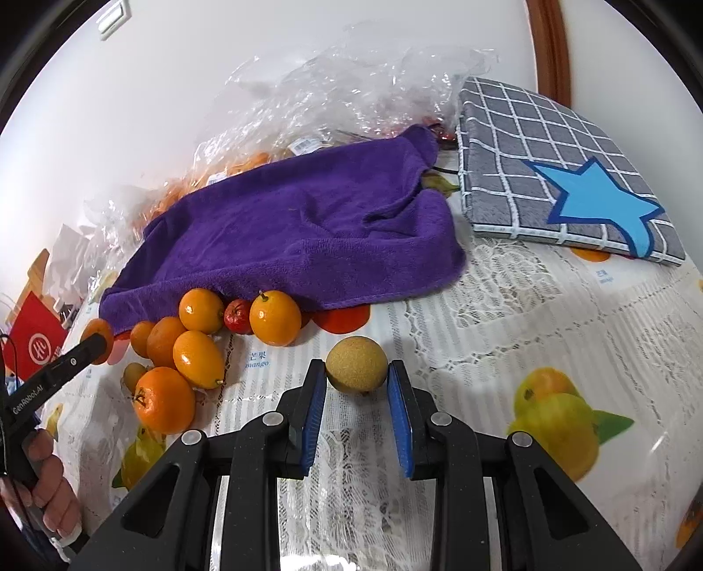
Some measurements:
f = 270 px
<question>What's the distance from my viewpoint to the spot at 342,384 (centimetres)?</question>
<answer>Approximately 10.9 cm.</answer>
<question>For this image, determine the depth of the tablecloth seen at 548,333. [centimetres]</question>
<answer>Estimated at 12.4 cm.</answer>
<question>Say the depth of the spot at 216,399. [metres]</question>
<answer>Somewhere near 0.145 m.</answer>
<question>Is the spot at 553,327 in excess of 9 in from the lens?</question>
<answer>No.</answer>
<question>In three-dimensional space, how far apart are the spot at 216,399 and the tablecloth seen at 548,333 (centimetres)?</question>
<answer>Roughly 20.2 cm.</answer>
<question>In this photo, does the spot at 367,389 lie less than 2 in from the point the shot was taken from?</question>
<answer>No.</answer>
